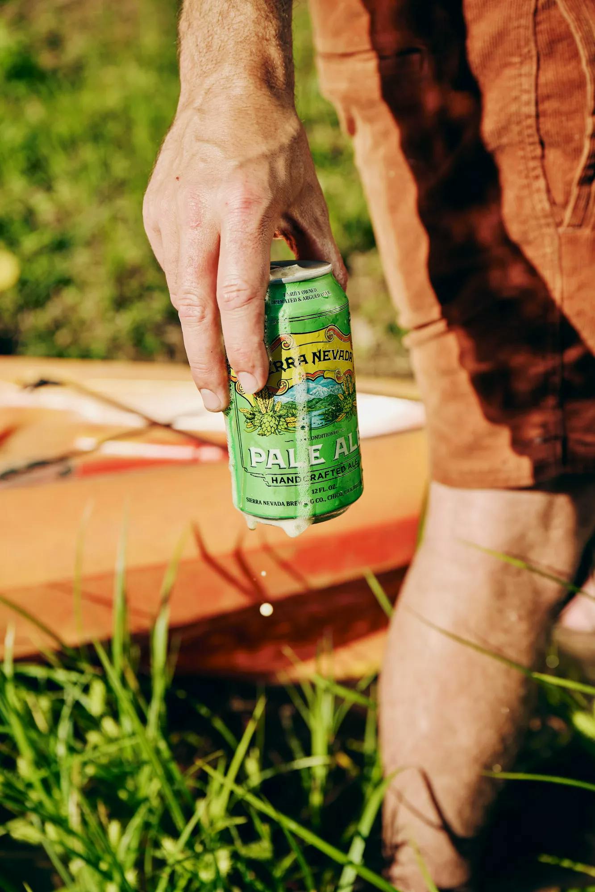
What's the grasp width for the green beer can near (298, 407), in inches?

It measures about 2.4 in.

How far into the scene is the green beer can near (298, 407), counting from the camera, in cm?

Roughly 57.1 cm.

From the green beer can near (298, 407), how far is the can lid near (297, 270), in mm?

I'd say 66 mm.

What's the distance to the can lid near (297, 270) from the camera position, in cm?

57.4 cm, roughly.

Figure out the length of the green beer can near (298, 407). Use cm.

Around 13.3 cm long.

